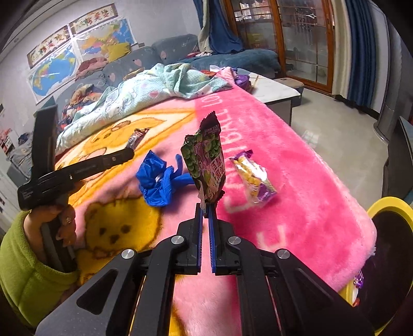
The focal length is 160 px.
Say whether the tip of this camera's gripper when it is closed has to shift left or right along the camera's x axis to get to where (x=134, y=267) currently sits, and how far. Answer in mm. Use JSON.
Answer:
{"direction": "left", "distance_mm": 34}

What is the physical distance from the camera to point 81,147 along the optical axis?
42.4 cm

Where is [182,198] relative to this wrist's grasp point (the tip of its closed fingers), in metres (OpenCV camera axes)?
(-0.030, -0.001, 0.064)

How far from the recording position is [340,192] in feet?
0.463

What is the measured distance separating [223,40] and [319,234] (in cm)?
263.4

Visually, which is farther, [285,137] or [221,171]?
[285,137]

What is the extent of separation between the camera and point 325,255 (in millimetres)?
103

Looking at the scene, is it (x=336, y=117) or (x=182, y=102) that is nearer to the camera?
(x=182, y=102)

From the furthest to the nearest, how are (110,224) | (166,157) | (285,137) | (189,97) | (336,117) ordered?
1. (336,117)
2. (189,97)
3. (166,157)
4. (285,137)
5. (110,224)

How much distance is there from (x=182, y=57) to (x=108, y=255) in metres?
2.951

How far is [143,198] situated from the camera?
207 mm

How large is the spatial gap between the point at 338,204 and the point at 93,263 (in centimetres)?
31.6

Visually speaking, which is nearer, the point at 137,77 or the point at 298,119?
the point at 137,77

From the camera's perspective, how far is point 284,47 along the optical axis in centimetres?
152.9

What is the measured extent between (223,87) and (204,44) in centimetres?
221.3

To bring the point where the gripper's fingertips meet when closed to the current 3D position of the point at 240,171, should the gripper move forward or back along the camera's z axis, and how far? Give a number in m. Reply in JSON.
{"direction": "forward", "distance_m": 0.050}

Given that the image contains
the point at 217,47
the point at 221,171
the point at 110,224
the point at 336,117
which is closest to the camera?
the point at 221,171

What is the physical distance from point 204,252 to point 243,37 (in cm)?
289.6

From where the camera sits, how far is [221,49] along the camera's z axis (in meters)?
1.828

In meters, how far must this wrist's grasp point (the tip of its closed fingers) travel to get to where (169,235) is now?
0.064

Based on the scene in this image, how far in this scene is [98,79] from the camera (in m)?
1.677

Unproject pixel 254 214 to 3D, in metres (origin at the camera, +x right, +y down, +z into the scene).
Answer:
(0.052, 0.047, 0.159)

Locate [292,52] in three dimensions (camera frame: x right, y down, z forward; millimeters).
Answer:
(1248, -1678, 1534)

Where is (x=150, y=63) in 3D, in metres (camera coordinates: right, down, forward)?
(-0.898, -1.718, 2.034)

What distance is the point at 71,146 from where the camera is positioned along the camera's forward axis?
1.537ft

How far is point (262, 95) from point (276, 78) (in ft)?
5.384

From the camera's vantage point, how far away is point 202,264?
0.435 feet
